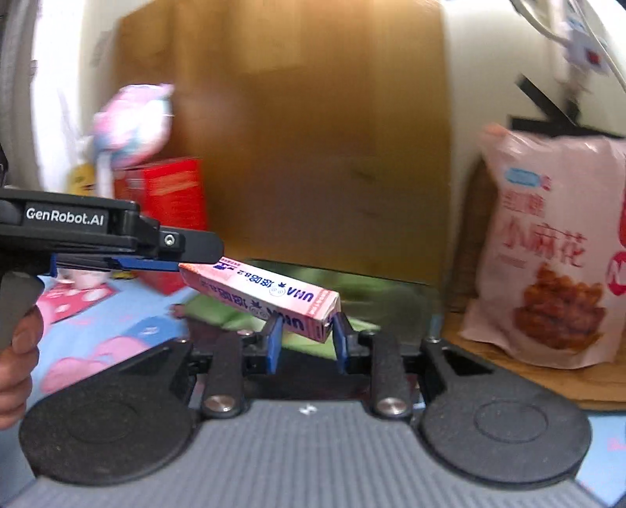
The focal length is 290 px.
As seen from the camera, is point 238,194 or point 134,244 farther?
point 238,194

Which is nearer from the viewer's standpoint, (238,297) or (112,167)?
(238,297)

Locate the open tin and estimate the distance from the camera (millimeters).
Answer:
(395, 296), 251 millimeters

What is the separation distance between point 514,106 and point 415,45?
13.2cm

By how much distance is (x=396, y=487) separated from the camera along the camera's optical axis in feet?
0.111

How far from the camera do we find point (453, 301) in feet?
1.100

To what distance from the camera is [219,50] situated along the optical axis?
34.5 centimetres

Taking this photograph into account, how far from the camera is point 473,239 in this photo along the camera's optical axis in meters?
0.305

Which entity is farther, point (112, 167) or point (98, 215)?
point (112, 167)

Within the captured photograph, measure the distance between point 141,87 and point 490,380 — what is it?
53.6 centimetres

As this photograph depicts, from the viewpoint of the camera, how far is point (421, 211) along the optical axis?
32.6 cm

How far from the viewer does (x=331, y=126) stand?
321 mm

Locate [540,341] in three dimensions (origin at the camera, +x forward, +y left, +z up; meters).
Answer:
(0.213, -0.237, -0.091)

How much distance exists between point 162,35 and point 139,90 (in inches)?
5.00

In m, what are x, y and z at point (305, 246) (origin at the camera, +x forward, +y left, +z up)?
(0.419, 0.000, 0.006)

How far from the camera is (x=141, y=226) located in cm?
10.6

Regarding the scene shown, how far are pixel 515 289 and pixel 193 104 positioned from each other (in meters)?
0.503

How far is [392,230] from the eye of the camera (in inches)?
13.93
